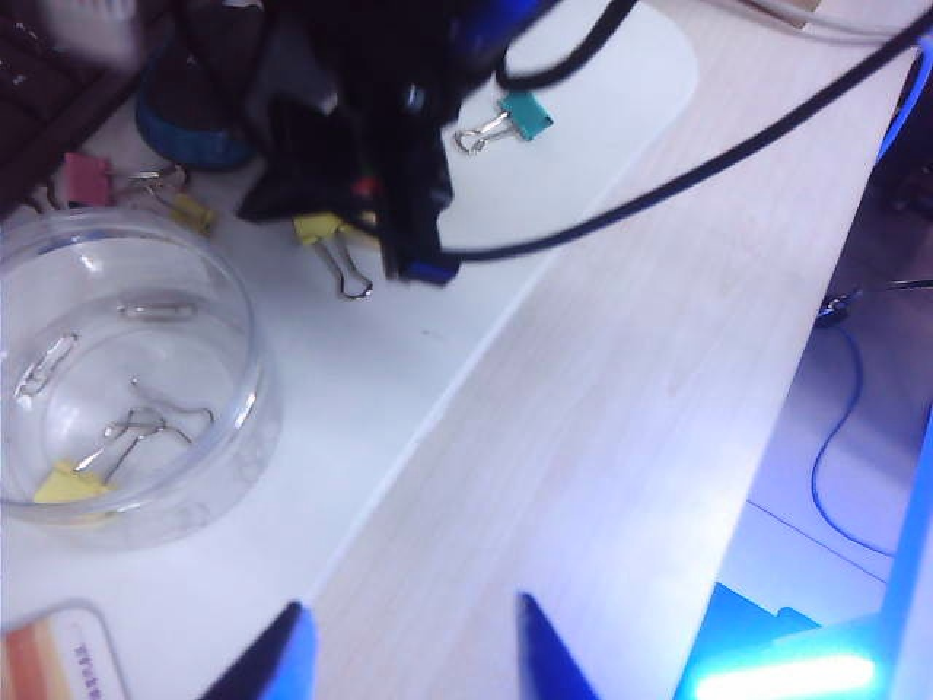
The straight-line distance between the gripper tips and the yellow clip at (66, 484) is 0.190 metres.
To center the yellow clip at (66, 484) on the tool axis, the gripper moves 0.135 metres left and 0.073 metres down.
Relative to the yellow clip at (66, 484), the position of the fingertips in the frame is lower.
